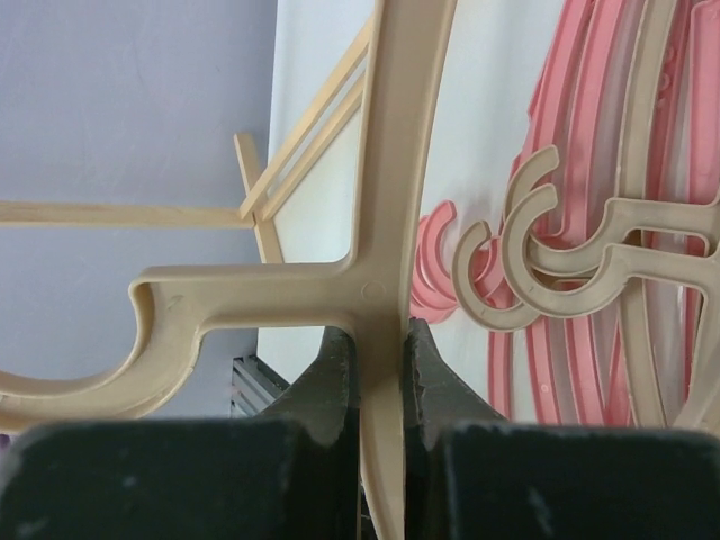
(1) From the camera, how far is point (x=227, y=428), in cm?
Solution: I'd estimate 4 cm.
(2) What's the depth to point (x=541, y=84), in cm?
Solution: Around 31 cm.
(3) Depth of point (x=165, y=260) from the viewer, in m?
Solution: 0.70 m from the camera.
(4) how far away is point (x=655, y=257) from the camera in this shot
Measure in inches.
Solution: Approximately 9 in.
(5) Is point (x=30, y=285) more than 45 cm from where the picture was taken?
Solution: Yep.
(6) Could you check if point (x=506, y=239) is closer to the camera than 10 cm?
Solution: Nope.
